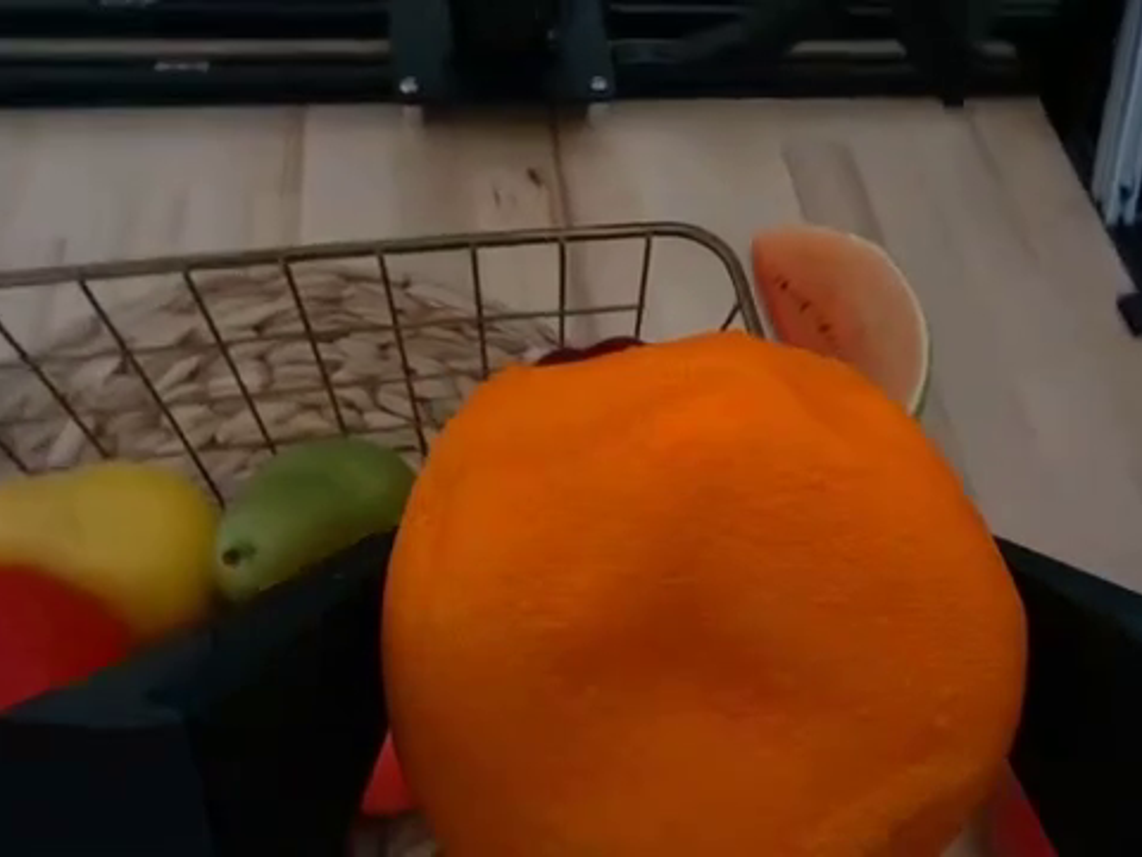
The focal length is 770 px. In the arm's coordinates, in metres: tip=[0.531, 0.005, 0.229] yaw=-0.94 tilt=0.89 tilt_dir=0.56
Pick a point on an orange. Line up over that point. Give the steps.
Orange: pixel (691, 593)
Spot straight below the gripper: (697, 569)
Offset right in the picture ≈ -0.006 m
Offset up in the picture ≈ -0.015 m
Picture right, in the arm's axes = (cos(yaw), sin(yaw)) = (cos(-0.94), sin(-0.94)) = (0.590, -0.808)
Picture up, in the arm's axes = (-sin(yaw), cos(yaw)) = (0.808, 0.590)
Move = offset right * picture right + offset up * picture up = -0.006 * (0.590, -0.808) + (-0.015) * (0.808, 0.590) = (-0.016, -0.004) m
Target = tip + move = (0.531, 0.005) + (-0.016, -0.004) = (0.515, 0.001) m
Distance to move = sqrt((-0.016)^2 + (-0.004)^2) = 0.016 m
Lined up before moving (within 0.02 m)? 0.016 < 0.02, so yes
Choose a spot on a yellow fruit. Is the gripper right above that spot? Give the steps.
Yellow fruit: pixel (53, 536)
Spot straight below the gripper: (697, 569)
Offset right in the picture ≈ -0.175 m
Offset up in the picture ≈ 0.052 m
Picture right, in the arm's axes = (cos(yaw), sin(yaw)) = (cos(-0.94), sin(-0.94)) = (0.590, -0.808)
Picture up, in the arm's axes = (-sin(yaw), cos(yaw)) = (0.808, 0.590)
Move = offset right * picture right + offset up * picture up = -0.175 * (0.590, -0.808) + 0.052 * (0.808, 0.590) = (-0.061, 0.172) m
Target = tip + move = (0.531, 0.005) + (-0.061, 0.172) = (0.470, 0.177) m
Distance to move = sqrt((-0.061)^2 + 0.172^2) = 0.182 m
Lined up (within 0.02 m)? 0.182 >= 0.02, so no
